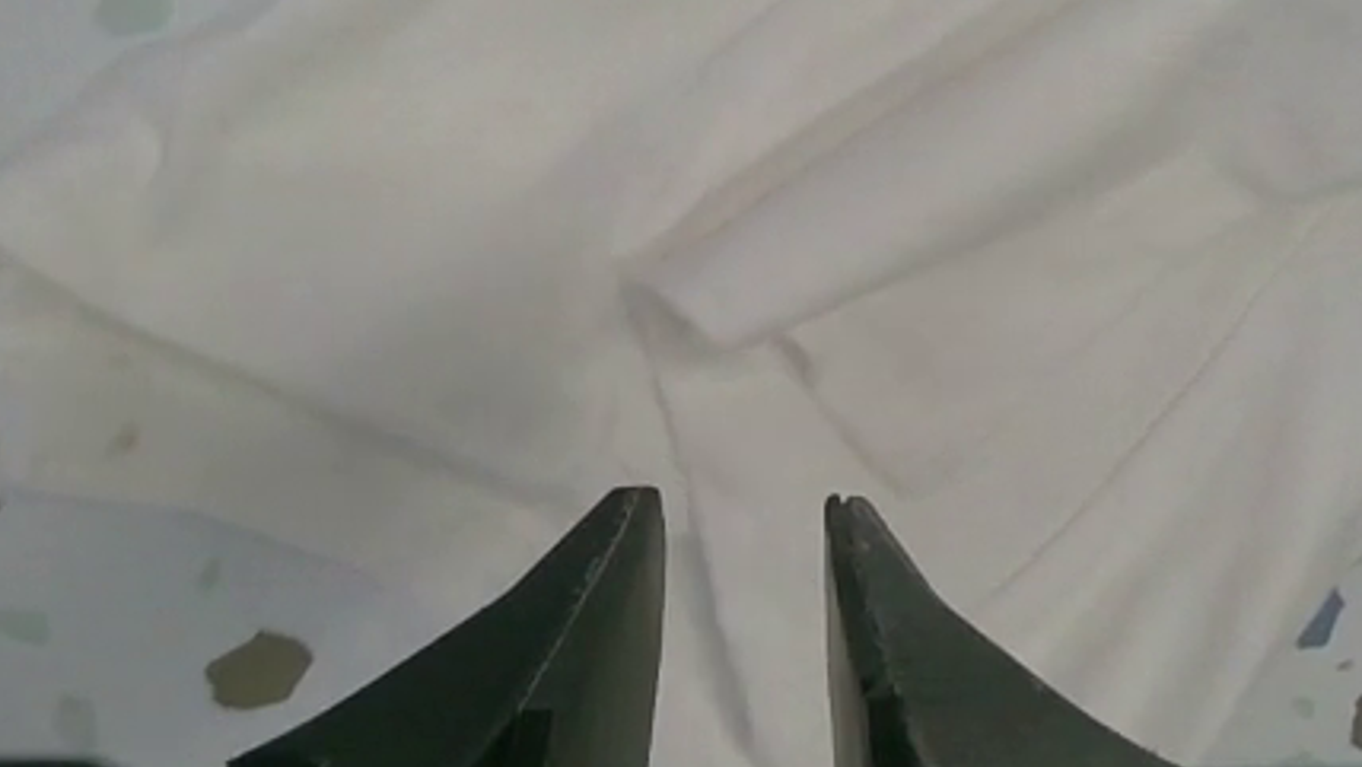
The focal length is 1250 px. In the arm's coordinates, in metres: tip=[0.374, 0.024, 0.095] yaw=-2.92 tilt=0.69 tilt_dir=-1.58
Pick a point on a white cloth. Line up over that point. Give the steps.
White cloth: at (1032, 55)
Going straight down, the gripper lands at: (675, 362)
Error right in the picture ~ 0.068 m
Error up in the picture ~ 0.057 m
Picture right, in the arm's axes = (cos(yaw), sin(yaw)) = (cos(-2.92), sin(-2.92)) = (-0.976, -0.220)
Picture up, in the arm's axes = (-sin(yaw), cos(yaw)) = (0.220, -0.976)
Move = error right * picture right + error up * picture up = 0.068 * (-0.976, -0.220) + 0.057 * (0.220, -0.976) = (-0.054, -0.071) m
Goal = tip + move = (0.374, 0.024) + (-0.054, -0.071) = (0.320, -0.047) m
Distance to move = sqrt((-0.054)**2 + (-0.071)**2) = 0.089 m
Lined up before moving (within 0.02 m)? 0.089 >= 0.02, so no
